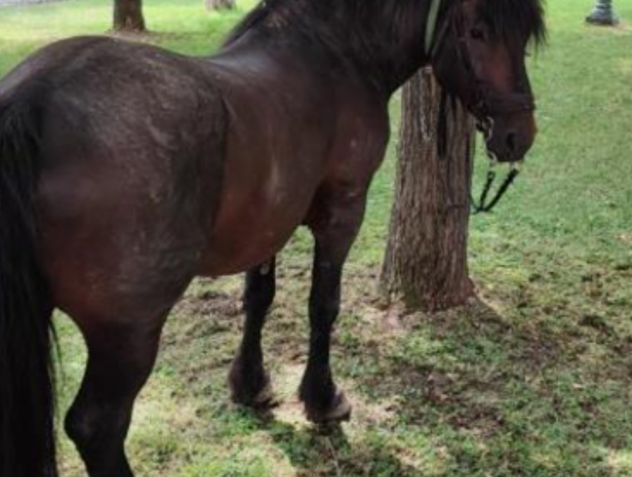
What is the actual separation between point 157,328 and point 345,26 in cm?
136

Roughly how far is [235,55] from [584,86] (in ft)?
24.9

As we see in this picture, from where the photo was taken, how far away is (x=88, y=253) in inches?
88.4

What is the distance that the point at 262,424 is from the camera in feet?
11.8

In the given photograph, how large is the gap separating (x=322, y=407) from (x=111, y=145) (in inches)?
68.7

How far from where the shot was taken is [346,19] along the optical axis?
3106 mm

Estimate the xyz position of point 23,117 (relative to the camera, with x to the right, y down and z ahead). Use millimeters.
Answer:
(-746, -308, 2134)

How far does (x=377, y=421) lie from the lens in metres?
3.64

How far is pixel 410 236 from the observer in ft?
14.7

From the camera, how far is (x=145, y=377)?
253 centimetres

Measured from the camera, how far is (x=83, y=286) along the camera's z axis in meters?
2.29

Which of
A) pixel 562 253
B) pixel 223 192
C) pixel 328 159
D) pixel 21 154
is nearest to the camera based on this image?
pixel 21 154

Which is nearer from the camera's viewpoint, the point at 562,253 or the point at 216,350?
the point at 216,350

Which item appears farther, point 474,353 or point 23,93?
point 474,353

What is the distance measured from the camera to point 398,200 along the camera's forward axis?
4.50m

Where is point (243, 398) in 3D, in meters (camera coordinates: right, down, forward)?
(-0.32, 0.70, 3.68)

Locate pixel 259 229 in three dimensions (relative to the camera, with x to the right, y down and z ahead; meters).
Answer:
(-0.19, -0.03, 2.77)

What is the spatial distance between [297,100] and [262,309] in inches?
43.6

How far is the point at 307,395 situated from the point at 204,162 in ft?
4.80

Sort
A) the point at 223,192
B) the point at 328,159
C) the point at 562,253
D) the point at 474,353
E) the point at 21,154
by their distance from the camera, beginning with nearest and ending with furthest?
1. the point at 21,154
2. the point at 223,192
3. the point at 328,159
4. the point at 474,353
5. the point at 562,253

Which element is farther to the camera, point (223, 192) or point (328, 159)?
point (328, 159)

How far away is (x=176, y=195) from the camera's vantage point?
2336 millimetres

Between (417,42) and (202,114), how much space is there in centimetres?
106
